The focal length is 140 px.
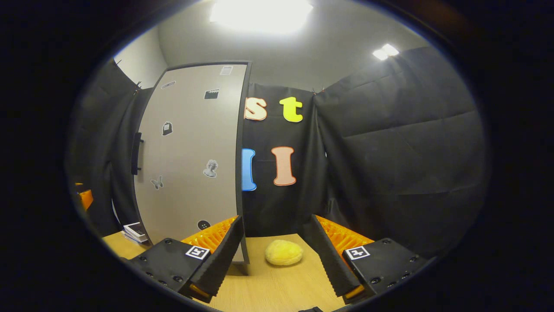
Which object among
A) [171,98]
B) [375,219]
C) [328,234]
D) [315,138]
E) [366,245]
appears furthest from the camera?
[315,138]

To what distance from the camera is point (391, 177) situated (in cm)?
49.9

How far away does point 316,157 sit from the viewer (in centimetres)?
99.8

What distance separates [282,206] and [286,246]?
1.550 feet

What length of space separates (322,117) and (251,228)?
1079 millimetres

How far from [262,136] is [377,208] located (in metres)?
0.888

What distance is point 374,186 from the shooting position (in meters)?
0.588

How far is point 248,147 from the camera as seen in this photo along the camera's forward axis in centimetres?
90.4

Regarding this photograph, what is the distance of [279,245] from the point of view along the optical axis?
434 millimetres

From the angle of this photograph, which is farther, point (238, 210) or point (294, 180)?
point (294, 180)

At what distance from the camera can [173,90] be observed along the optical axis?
32.9 centimetres

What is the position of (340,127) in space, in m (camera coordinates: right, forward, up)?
(0.430, 0.851, 0.249)

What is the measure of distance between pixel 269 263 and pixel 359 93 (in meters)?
1.116

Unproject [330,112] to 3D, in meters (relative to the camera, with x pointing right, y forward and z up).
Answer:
(0.405, 0.946, 0.406)

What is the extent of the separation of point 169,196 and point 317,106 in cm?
122.6

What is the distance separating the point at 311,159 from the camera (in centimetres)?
100.5

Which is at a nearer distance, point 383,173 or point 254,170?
point 383,173

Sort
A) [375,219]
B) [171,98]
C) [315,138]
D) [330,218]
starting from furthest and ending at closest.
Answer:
[315,138]
[330,218]
[375,219]
[171,98]

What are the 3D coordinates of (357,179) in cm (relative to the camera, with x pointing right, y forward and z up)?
(46.4, 70.0, -13.0)

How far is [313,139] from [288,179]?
0.408 m

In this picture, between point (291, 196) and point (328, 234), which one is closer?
point (328, 234)

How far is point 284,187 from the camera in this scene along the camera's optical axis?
36.58 inches

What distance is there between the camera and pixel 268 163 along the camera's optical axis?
0.927 m
